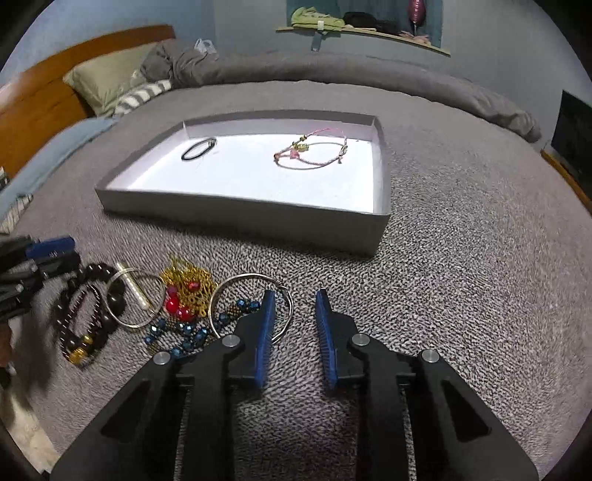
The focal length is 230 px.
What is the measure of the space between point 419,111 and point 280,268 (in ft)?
1.663

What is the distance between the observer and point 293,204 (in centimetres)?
11.9

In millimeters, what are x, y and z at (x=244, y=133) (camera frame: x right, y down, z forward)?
(-67, -151, 286)

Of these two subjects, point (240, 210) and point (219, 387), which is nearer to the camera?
point (219, 387)

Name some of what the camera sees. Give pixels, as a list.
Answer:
- wooden headboard [44, 96]
- olive pillow [107, 78]
- big thin metal hoop [252, 305]

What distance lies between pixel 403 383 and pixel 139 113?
3.045ft

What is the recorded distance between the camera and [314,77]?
1.962ft

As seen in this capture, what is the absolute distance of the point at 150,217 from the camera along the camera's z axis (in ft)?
0.556

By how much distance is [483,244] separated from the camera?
133 mm

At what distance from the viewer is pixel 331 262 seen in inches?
5.28

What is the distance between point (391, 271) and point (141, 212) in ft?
0.663

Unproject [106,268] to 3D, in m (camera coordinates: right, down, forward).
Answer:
(-0.144, 0.020, 0.131)

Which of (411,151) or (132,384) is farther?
(411,151)

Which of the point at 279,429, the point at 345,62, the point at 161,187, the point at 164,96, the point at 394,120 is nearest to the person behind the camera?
the point at 279,429

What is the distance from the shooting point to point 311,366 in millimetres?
93

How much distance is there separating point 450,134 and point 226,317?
44.8 cm

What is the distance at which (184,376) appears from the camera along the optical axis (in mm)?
60

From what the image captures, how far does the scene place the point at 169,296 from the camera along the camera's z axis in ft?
0.391
